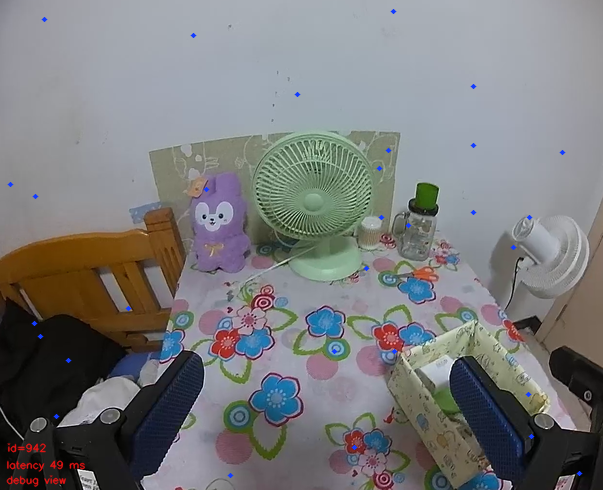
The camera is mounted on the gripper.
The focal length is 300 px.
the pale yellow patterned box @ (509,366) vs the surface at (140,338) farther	The surface at (140,338).
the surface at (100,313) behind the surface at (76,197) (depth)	177 mm.
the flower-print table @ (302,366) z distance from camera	471 mm.
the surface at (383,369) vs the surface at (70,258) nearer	The surface at (383,369).
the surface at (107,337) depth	851 mm.
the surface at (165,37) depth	474 mm.
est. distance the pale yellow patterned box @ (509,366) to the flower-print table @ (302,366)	336 mm.
